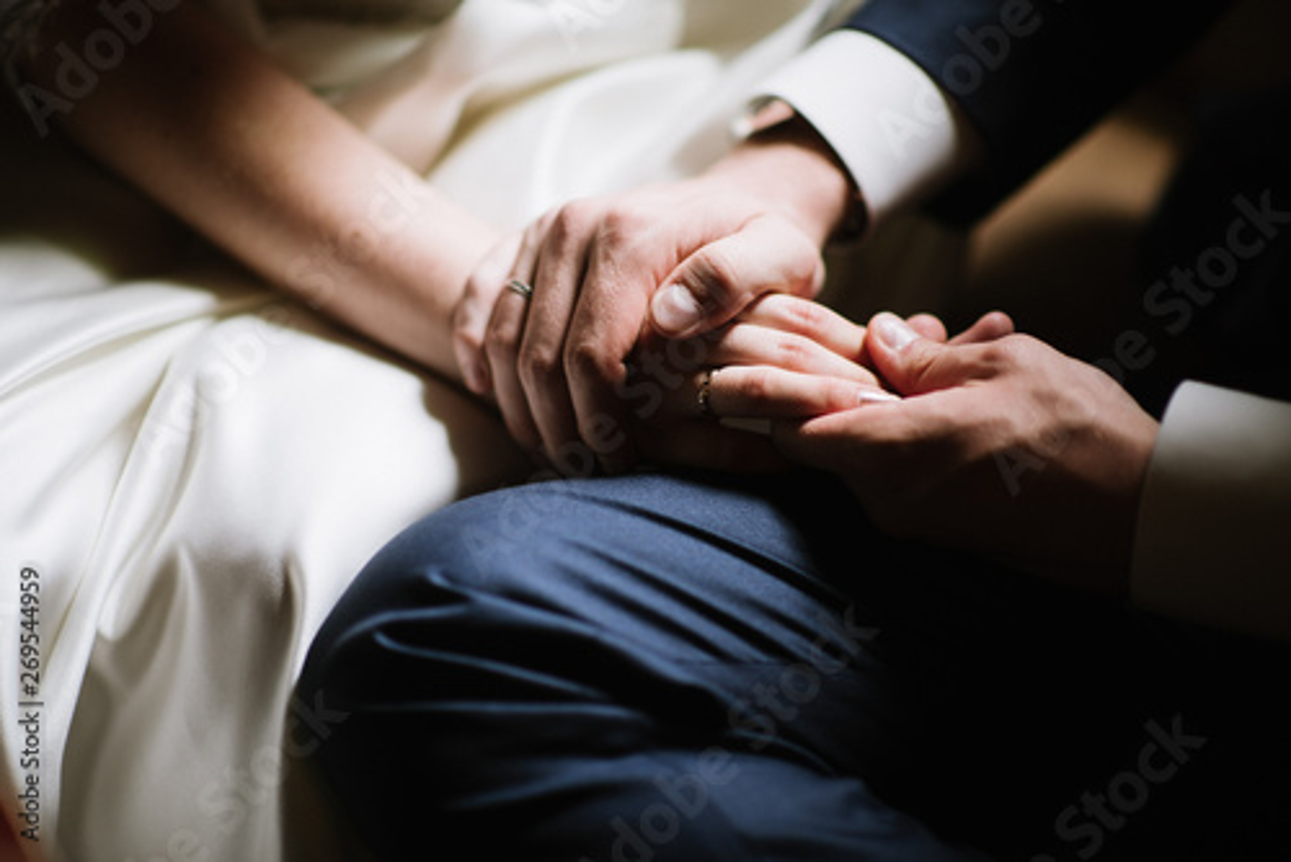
[request] Depth to the white shirt cuff located at (876, 117), please. Answer in m. Leave out the unit.
[reply] 0.584
[request] The point at (1111, 445) — depth? Answer in m. Leave out the unit.
[reply] 0.473
[request] Give the depth of the point at (1139, 450) relative to the camera. Answer in m. Leave out the unit.
[reply] 0.471
[request] I want to know how far the white shirt cuff located at (876, 117) is from the point at (290, 197). Answer in m. Leave out the unit.
[reply] 0.228
[request] How far away from the viewer does the point at (788, 300) sit? Answer in m. Leave out the unit.
[reply] 0.522
[request] Range to the point at (290, 197)? Answer in m. Leave out the unit.
[reply] 0.557
[request] How far is the point at (1111, 445) from the point at (788, 300)? Answer in m. Leave out the unit.
[reply] 0.120
